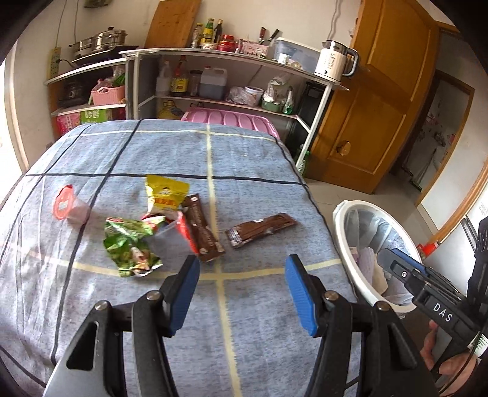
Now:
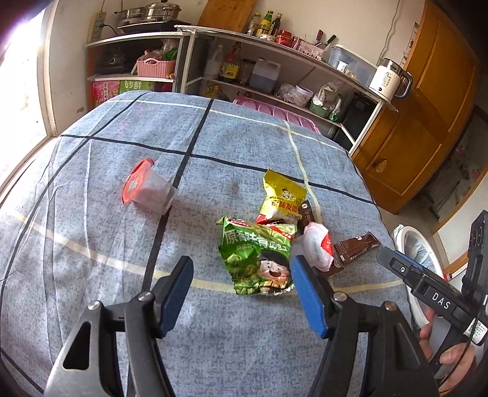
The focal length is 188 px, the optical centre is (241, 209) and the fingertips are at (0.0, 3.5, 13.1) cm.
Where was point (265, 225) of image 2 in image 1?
[143, 220]
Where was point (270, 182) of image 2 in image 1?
[151, 184]
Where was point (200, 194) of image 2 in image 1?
[108, 205]
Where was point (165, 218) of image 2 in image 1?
[83, 226]
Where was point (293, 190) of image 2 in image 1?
[174, 186]
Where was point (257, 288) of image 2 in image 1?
[131, 270]
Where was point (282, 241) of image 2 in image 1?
[148, 230]
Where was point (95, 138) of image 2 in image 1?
[47, 174]
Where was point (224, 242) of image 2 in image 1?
[107, 235]
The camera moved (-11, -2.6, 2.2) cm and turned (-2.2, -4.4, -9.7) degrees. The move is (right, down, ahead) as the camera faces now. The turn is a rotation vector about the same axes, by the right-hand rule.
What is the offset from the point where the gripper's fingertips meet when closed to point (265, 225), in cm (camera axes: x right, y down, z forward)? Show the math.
In image 1: (143, 220)
Lens distortion: too large to triangulate
Depth by eye ≈ 16.6 cm
Right of the camera = (x − centre x) × depth ÷ focal length = (265 − 241) × 16.6 ÷ 188 = 2.1 cm
Down from the camera = (y − centre y) × depth ÷ focal length = (225 − 209) × 16.6 ÷ 188 = 1.4 cm
Offset = (right, down, depth) − fingertips = (2.1, 1.4, 16.6) − (0.0, 3.5, 13.1) = (2.1, -2.1, 3.5) cm
Between the fingers? no
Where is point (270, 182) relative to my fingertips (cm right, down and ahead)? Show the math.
In image 1: (151, 184)
Lens distortion: too large to triangulate
Depth by eye ≈ 18.1 cm
Right of the camera = (x − centre x) × depth ÷ focal length = (270 − 241) × 18.1 ÷ 188 = 2.8 cm
Down from the camera = (y − centre y) × depth ÷ focal length = (182 − 209) × 18.1 ÷ 188 = -2.6 cm
Offset = (right, down, depth) − fingertips = (2.8, -2.6, 18.1) − (0.0, 3.5, 13.1) = (2.8, -6.1, 5.0) cm
Between the fingers? no
